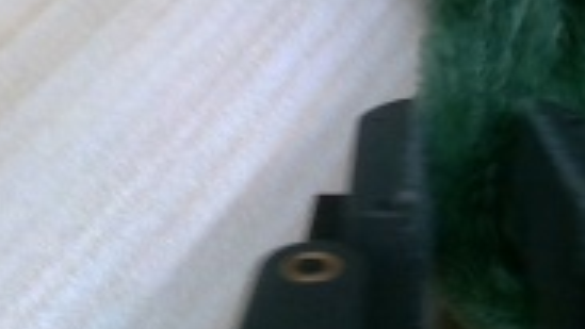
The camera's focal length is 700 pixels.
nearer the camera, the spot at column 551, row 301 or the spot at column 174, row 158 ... spot at column 551, row 301
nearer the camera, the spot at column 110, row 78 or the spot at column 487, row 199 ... spot at column 487, row 199
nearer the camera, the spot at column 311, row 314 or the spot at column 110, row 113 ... spot at column 311, row 314
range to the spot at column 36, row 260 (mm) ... 125
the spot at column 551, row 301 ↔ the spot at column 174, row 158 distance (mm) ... 73
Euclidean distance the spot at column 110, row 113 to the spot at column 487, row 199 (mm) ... 71
